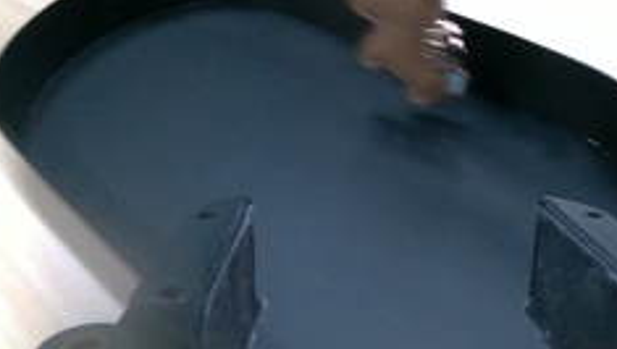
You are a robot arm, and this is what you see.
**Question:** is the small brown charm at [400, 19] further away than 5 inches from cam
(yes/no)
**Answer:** yes

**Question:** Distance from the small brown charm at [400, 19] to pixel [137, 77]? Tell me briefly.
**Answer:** The small brown charm at [400, 19] lies at a distance from pixel [137, 77] of about 5.4 inches.

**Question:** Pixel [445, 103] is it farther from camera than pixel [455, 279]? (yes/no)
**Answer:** yes

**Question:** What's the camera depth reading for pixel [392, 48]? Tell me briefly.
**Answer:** The z-distance from the camera to pixel [392, 48] is 8.8 inches.

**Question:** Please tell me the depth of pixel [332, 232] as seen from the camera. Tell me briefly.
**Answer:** The z-distance from the camera to pixel [332, 232] is 7.9 inches.

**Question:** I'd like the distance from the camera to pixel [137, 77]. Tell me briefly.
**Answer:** Pixel [137, 77] appears at a camera distance of 11.2 inches.

